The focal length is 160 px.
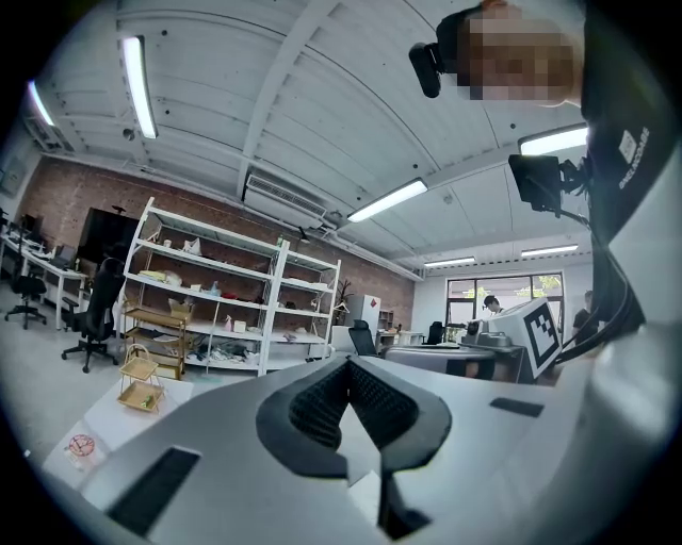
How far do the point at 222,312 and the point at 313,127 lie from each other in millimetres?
2804

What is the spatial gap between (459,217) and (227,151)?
348.7 cm

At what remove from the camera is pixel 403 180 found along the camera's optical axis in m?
1.88

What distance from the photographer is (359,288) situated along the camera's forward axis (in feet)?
12.72

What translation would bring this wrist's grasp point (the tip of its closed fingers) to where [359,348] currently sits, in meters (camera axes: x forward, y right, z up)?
(2.097, 0.239, -1.031)

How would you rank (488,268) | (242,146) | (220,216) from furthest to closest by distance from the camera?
(488,268), (220,216), (242,146)

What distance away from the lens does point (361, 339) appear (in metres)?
2.35

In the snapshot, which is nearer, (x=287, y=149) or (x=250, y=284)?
(x=287, y=149)

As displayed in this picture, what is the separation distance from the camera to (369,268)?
13.580 ft

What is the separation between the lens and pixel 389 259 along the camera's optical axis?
165.46 inches

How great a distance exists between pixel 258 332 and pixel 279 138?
8.328 ft

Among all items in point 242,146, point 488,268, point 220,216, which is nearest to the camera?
point 242,146

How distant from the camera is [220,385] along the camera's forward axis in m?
1.38

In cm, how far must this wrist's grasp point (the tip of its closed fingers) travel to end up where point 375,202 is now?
205.7

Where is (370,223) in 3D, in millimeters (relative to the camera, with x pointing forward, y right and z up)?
(3014, 538, 1003)

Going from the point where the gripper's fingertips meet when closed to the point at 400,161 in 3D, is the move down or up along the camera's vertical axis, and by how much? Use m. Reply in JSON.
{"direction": "up", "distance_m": 1.383}

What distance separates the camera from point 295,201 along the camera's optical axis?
7.577 ft

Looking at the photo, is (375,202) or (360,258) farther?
(360,258)

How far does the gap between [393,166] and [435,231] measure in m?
1.73

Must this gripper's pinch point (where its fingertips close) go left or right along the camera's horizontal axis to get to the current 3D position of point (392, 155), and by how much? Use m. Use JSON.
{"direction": "right", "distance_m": 0.564}

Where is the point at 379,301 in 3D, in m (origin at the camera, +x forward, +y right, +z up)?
(3.383, 0.803, -0.593)

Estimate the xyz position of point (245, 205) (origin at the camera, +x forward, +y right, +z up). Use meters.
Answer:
(2.392, -1.666, 1.180)

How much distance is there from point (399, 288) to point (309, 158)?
4.22 meters

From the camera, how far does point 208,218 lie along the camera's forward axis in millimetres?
2108

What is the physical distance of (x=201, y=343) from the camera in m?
1.81

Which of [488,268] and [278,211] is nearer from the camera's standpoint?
[278,211]

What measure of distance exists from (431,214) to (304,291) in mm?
2628
